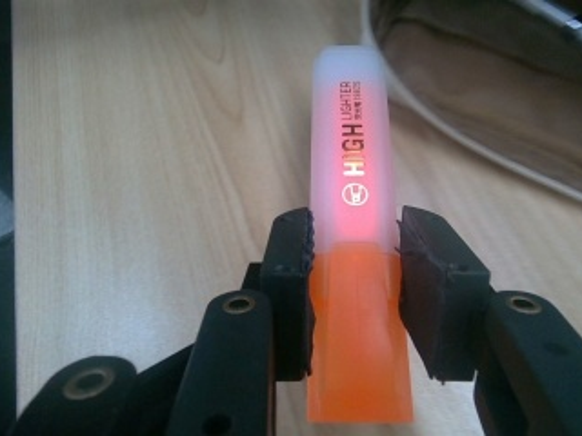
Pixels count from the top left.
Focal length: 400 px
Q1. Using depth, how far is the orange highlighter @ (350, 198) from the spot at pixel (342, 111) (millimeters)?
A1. 31 millimeters.

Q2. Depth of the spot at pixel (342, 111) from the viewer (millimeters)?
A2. 109 millimeters.

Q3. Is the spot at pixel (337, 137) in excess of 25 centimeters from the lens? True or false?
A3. False.

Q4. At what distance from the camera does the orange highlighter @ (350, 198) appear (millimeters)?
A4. 92 millimeters.

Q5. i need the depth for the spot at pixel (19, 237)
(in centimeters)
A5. 16.3 centimeters.

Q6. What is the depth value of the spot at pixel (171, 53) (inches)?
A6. 8.0 inches.

